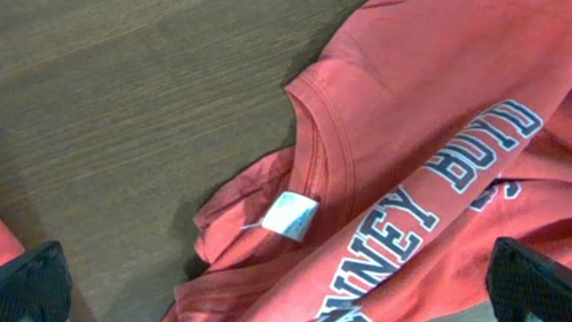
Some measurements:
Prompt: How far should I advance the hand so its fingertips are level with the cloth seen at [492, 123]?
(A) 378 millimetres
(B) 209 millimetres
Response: B

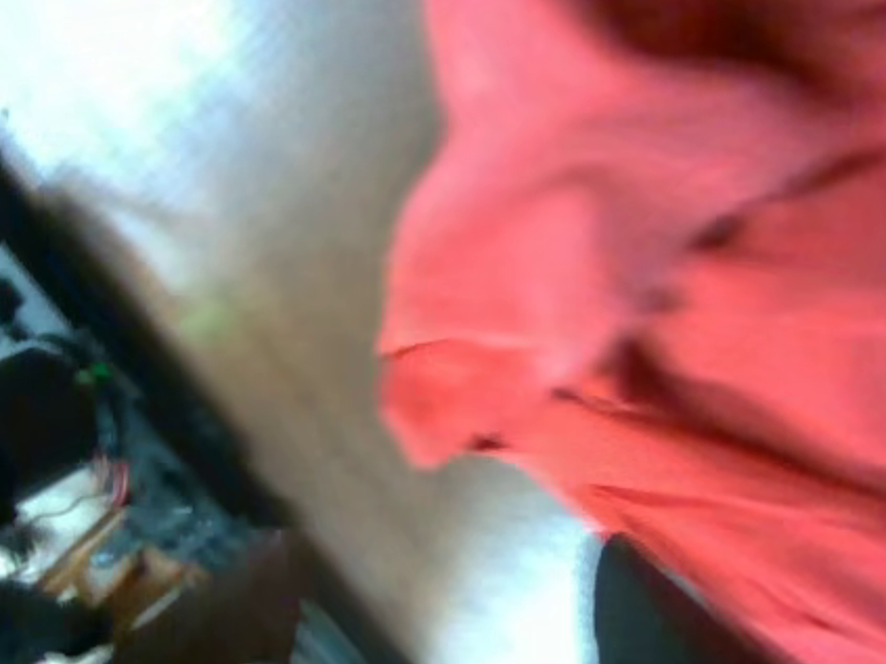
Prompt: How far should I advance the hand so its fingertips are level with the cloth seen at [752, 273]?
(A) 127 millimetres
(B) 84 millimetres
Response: A

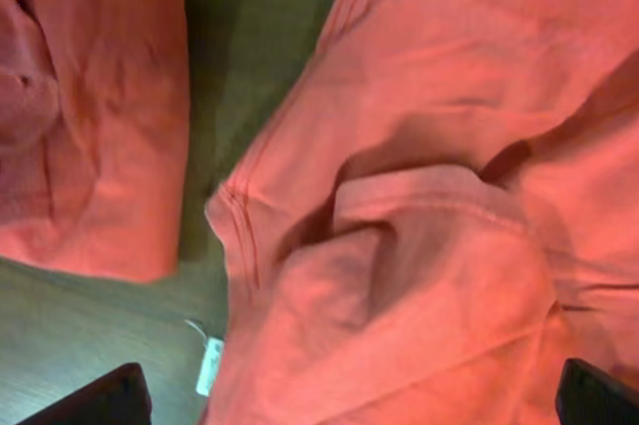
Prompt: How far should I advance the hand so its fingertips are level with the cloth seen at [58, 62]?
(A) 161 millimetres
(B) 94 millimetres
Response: A

